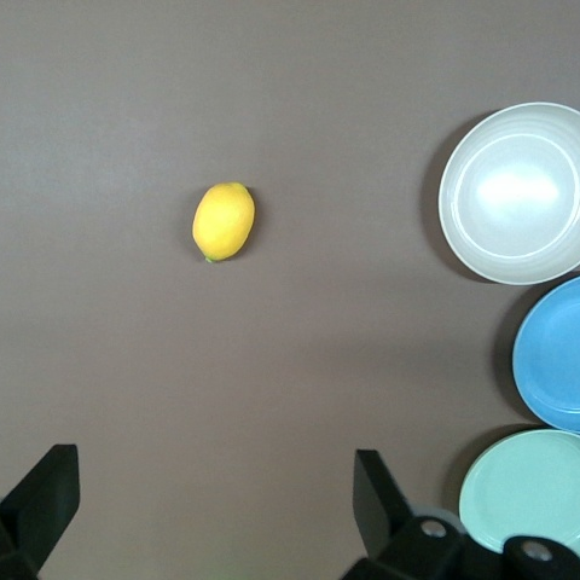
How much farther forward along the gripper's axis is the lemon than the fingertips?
Roughly 34 centimetres ahead of the tips.
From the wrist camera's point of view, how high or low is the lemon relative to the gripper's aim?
Just 11 centimetres up.
